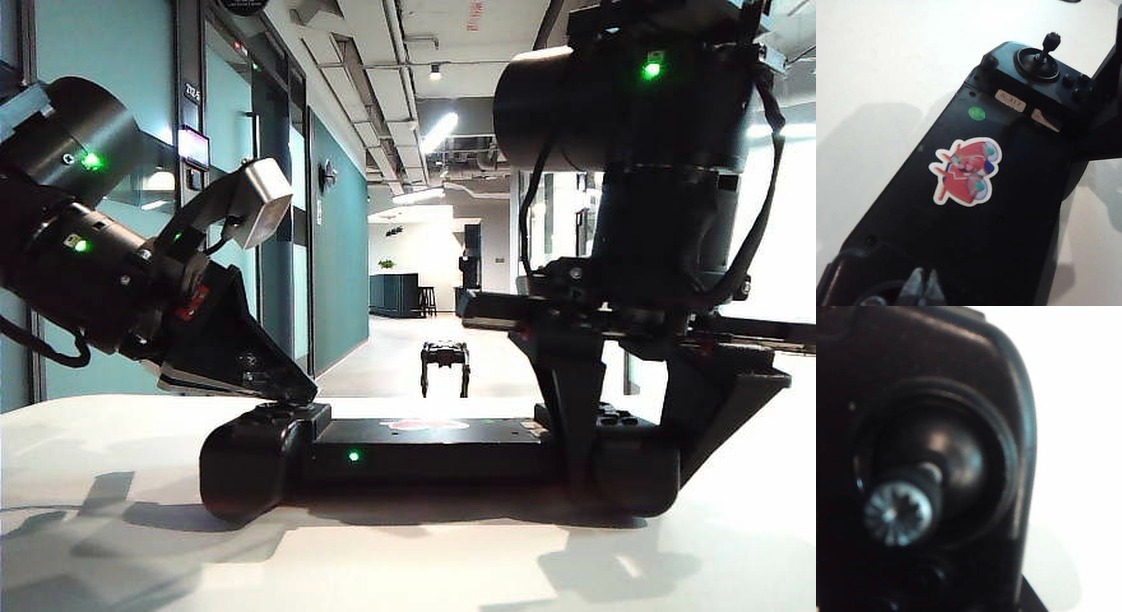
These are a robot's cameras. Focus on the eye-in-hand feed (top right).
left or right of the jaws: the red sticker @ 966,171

The answer is right.

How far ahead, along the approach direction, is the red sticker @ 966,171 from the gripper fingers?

2.6in ahead.

